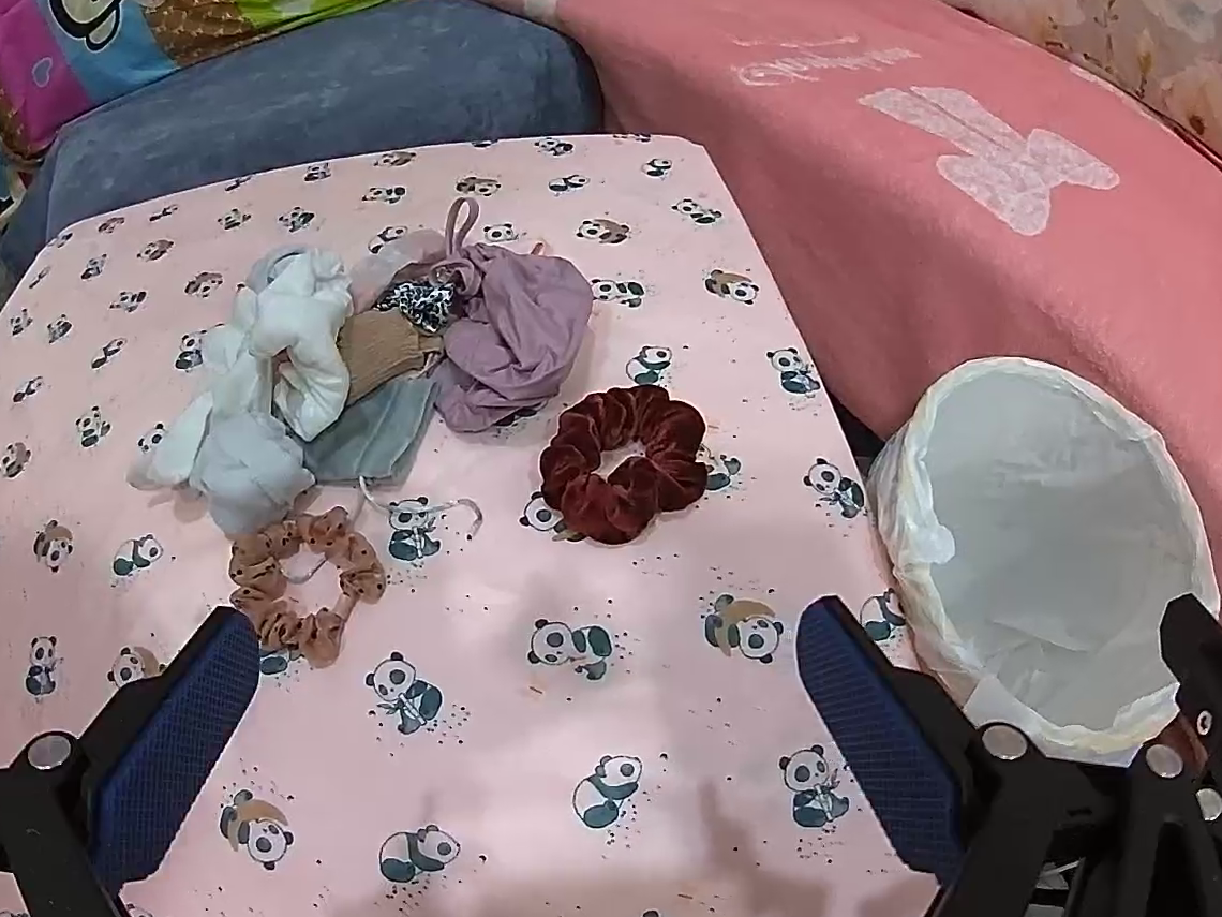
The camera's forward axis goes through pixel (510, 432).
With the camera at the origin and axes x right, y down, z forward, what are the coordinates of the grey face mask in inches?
(-3.2, 0.4, 13.2)
